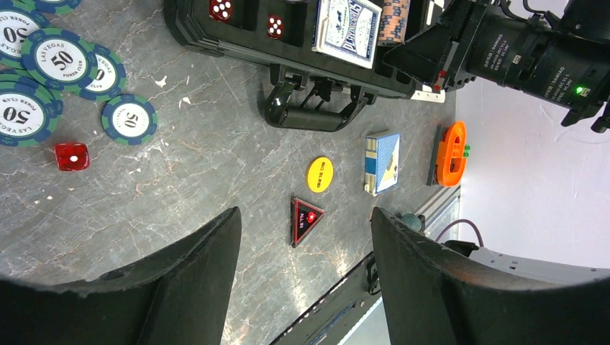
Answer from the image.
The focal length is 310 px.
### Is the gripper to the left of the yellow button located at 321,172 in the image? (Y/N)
Y

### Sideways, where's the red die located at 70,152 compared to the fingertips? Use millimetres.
left by 164 millimetres

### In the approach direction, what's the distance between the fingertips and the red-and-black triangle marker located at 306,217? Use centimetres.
13.3 centimetres

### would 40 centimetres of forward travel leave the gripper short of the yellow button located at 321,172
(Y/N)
N

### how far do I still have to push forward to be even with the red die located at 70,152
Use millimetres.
67 millimetres

